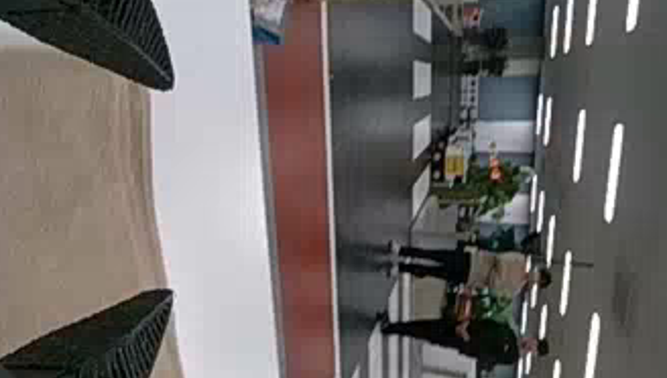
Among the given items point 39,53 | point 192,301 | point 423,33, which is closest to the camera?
point 39,53

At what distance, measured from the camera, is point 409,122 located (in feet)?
20.92

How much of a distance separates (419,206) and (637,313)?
3.67 meters

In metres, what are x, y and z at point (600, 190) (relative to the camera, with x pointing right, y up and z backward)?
(3.953, -0.014, -6.388)

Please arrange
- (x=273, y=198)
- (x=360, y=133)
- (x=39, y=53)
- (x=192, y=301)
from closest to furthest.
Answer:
(x=39, y=53) < (x=192, y=301) < (x=273, y=198) < (x=360, y=133)

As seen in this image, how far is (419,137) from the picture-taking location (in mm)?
7370

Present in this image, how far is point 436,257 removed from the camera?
5.37m

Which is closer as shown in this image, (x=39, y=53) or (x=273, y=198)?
(x=39, y=53)

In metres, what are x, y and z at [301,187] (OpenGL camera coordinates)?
(-0.199, 0.007, -2.827)

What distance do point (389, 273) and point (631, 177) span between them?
3.09 metres

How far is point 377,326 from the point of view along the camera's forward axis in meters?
4.94

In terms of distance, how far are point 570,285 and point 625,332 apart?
3134 mm

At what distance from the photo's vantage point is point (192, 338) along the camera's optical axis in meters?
0.45

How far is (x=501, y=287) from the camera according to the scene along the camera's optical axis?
4.97 meters

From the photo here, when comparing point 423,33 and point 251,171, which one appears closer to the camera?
point 251,171

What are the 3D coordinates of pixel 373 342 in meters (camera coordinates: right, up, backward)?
(0.438, -1.684, -4.818)

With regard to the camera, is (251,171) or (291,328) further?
(291,328)

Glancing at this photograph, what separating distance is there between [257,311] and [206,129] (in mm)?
250

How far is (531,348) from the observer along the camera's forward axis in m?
4.69

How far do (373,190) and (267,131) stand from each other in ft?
7.82

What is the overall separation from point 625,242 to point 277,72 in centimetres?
492.6

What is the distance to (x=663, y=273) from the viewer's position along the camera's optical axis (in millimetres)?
4096

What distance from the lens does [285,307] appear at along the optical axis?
2.67 meters
